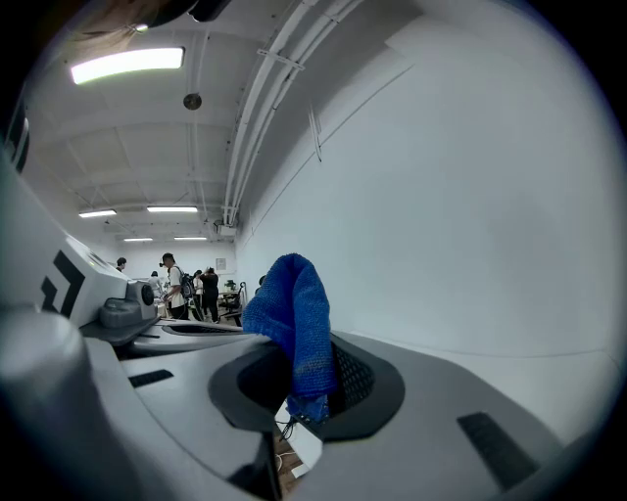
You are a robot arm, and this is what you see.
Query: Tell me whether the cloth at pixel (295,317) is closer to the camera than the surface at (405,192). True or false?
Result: true
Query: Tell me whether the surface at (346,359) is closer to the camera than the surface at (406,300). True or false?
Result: true
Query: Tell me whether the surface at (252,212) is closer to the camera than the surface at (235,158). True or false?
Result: false
